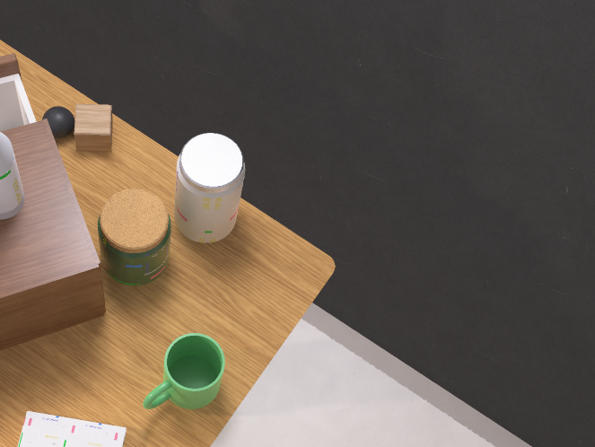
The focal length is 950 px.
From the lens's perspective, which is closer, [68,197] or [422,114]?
[68,197]

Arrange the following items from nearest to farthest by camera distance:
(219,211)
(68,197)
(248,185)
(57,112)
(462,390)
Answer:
(68,197) < (219,211) < (57,112) < (248,185) < (462,390)

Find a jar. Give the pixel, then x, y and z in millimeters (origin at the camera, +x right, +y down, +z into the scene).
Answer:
[135,237], at (-190, 16, 1108)

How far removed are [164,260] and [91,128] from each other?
207mm

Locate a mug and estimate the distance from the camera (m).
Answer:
[191,371], 1.158 m

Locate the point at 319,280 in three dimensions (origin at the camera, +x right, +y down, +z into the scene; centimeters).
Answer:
(2.8, 7.4, 124.0)

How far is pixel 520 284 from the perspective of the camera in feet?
4.685

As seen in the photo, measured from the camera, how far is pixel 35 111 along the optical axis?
4.230 feet

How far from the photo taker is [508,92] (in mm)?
1128

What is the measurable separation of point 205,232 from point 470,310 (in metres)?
0.563

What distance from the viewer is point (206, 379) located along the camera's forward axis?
1.157 metres

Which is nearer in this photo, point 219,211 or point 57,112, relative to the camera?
point 219,211

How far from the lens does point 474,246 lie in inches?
55.95

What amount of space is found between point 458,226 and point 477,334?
0.966 feet

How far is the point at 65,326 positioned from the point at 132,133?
0.292 m

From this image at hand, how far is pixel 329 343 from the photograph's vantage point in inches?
47.41

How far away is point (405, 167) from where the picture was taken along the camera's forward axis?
1366 millimetres

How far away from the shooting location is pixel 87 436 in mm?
1098

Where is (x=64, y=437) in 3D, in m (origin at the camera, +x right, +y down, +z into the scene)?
(-0.270, 0.248, 1.093)

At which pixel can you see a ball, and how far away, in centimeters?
(60, 121), 124.3 centimeters
